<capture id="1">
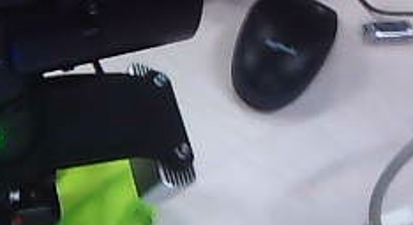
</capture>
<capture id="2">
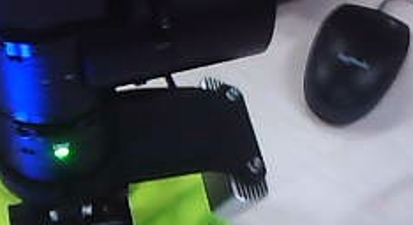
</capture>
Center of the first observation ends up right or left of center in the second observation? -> Right
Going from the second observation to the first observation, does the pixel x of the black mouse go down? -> Yes
